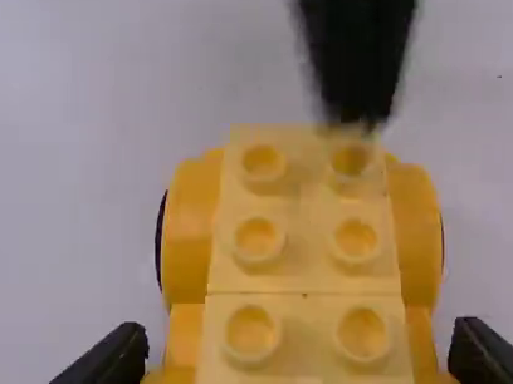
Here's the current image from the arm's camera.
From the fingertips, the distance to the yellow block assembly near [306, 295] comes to 0.024 metres.
